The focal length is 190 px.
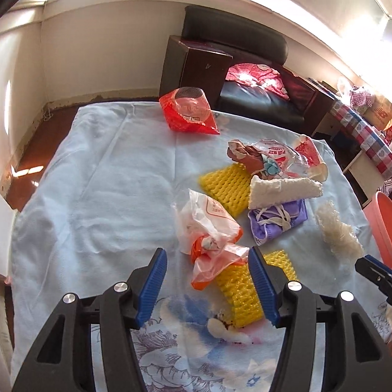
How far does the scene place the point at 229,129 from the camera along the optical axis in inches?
11.90

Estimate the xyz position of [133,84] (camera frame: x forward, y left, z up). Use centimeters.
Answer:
(121.9, 50.1, 87.4)

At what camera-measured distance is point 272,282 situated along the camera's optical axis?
7.5 cm

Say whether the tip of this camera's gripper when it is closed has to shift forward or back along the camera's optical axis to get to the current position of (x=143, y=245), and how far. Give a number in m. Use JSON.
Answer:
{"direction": "forward", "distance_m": 0.034}

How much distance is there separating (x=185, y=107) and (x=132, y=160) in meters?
0.130

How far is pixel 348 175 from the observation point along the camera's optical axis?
1.296 m

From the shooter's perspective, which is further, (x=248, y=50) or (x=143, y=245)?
(x=248, y=50)

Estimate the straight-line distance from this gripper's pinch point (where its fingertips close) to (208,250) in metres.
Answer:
0.014

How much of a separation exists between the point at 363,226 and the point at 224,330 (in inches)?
11.94

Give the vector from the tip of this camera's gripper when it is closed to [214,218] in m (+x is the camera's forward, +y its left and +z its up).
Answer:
(0.020, -0.006, 0.023)

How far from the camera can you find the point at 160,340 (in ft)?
0.368

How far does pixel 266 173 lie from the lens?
0.675 ft

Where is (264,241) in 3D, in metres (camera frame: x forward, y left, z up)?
(0.170, -0.066, -0.044)

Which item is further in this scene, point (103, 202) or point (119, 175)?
point (119, 175)

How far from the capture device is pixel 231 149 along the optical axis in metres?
0.221

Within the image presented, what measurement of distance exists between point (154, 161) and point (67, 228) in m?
0.131

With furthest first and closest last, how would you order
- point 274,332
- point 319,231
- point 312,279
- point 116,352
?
point 319,231, point 312,279, point 274,332, point 116,352

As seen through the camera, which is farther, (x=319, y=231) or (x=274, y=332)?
(x=319, y=231)

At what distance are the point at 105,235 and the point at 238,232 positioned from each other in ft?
0.400

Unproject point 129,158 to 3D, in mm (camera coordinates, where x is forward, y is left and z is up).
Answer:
(222, 85, 47)

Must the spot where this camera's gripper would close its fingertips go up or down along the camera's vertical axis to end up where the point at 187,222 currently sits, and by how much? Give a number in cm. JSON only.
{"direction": "up", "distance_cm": 2.1}

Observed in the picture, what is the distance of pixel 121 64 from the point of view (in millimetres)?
1034

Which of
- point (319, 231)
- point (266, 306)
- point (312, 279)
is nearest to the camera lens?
point (266, 306)

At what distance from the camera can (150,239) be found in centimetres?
16.8

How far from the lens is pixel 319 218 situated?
19.7cm

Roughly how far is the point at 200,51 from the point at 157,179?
0.618 m

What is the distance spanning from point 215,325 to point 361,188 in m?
1.861
